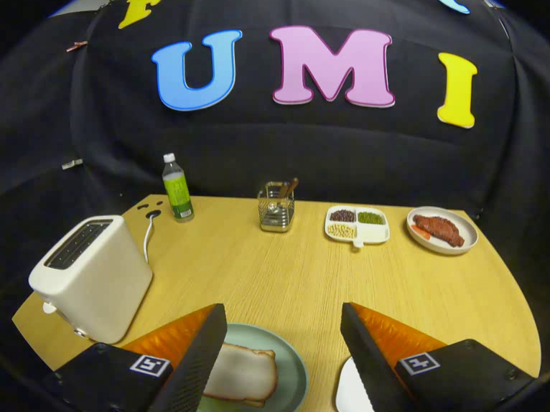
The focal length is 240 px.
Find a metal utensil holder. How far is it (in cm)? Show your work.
Pixel: (276, 207)
Opposite edges: (258, 207), (294, 207)
Apparent size = 294 - 258 = 36 px
Physical size ≈ 8.4 cm
Distance from the camera = focal length × physical size / apparent size = 240 × 8.4 / 36 = 56.0 cm
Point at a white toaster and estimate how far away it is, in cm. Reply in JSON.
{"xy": [91, 275], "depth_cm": 23.1}
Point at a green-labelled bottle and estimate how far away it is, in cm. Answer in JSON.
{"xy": [174, 176], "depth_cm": 56.1}
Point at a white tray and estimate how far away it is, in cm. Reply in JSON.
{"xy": [372, 234], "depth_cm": 50.5}
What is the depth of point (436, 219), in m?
0.52
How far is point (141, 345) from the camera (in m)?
0.08
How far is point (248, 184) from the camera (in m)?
0.76
